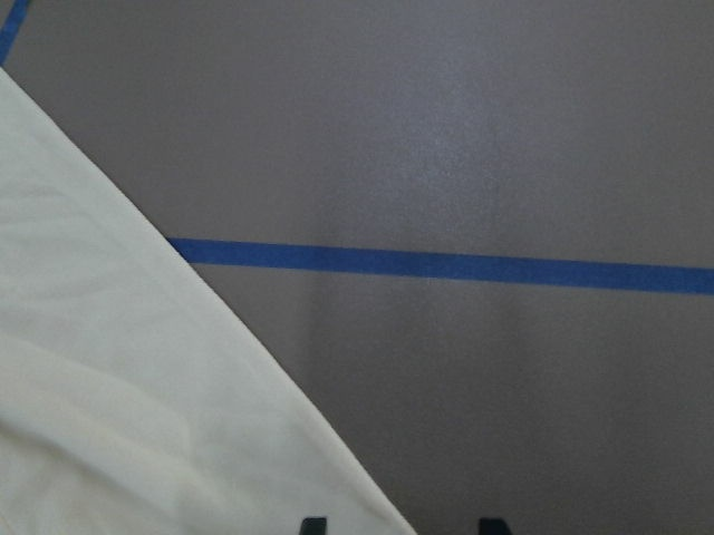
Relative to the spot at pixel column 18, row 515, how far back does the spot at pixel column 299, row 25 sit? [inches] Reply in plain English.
By about 2.9 inches.
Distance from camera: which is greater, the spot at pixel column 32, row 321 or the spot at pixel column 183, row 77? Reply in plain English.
The farther one is the spot at pixel column 183, row 77.
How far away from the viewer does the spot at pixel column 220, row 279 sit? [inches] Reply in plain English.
About 7.9 inches from the camera.
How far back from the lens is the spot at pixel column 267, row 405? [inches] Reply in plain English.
Approximately 7.0 inches.
